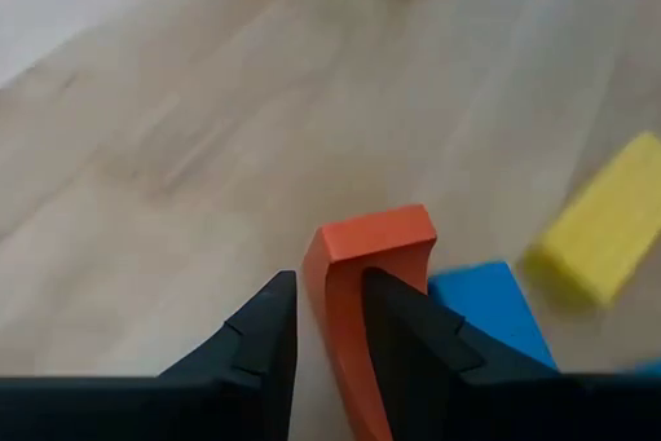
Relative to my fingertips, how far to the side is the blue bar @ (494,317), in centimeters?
right: 4.4
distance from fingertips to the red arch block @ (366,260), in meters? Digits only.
0.016
